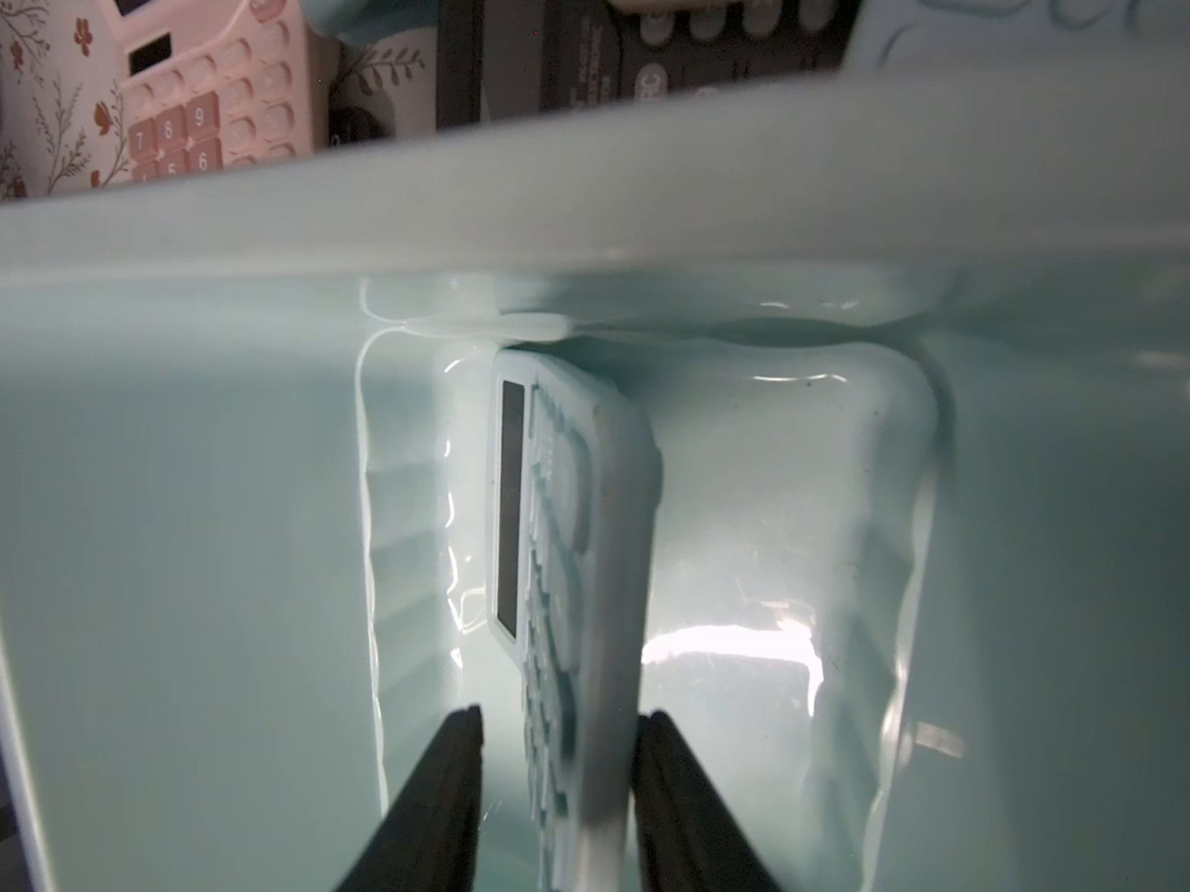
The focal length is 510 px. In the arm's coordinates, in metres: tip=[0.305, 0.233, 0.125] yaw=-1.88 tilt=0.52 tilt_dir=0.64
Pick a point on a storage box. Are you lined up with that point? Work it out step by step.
Storage box: pixel (171, 513)
Where the gripper would land: (565, 737)
Gap right in the picture ≈ -0.115 m
Gap up in the picture ≈ 0.025 m
Picture right, in the arm's axes = (cos(yaw), sin(yaw)) = (cos(-1.88), sin(-1.88)) = (-0.304, -0.953)
Picture up, in the arm's axes = (-sin(yaw), cos(yaw)) = (0.953, -0.304)
Move = gap right × picture right + gap up × picture up = -0.115 × (-0.304, -0.953) + 0.025 × (0.953, -0.304) = (0.059, 0.102) m
Goal = tip + move = (0.305, 0.233) + (0.059, 0.102) = (0.364, 0.335) m
Length of the move = √(0.059² + 0.102²) = 0.118 m
Lined up (within 0.02 m)? 0.118 ≥ 0.02, so no
